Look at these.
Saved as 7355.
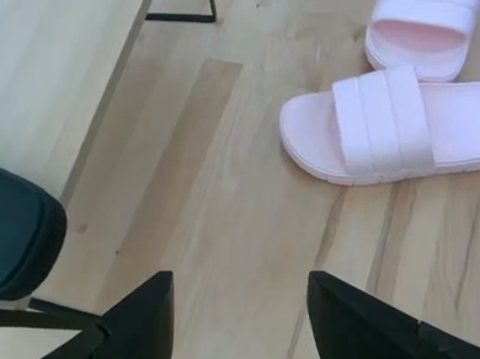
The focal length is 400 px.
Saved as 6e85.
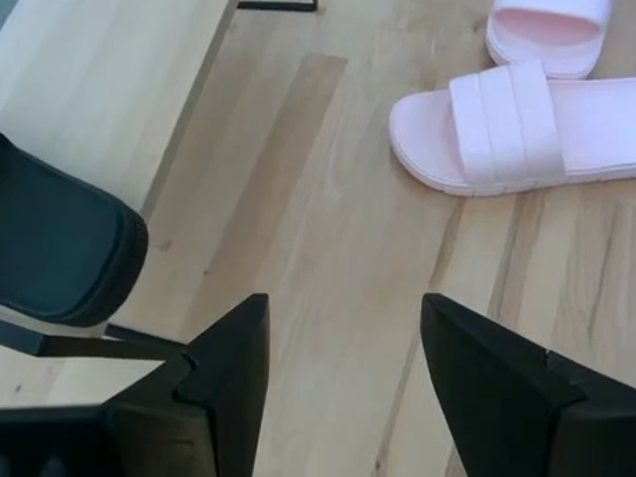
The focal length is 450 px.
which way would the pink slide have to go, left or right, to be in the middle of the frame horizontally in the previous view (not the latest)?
Left.
